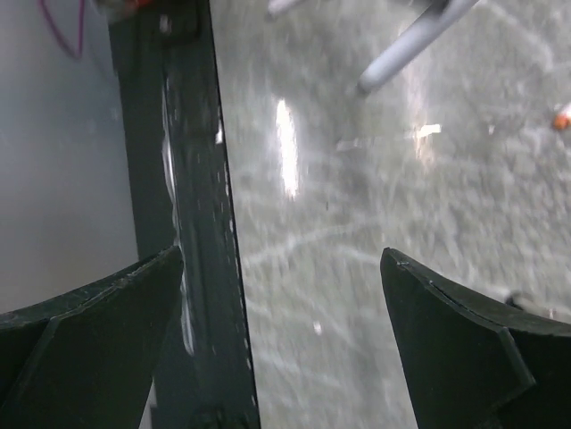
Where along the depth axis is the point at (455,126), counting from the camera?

32.0 cm

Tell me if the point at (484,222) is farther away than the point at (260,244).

no

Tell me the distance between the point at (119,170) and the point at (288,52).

23.1 cm

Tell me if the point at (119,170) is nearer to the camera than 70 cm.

yes

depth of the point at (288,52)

36.1 cm

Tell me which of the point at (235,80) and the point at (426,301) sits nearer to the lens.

the point at (426,301)

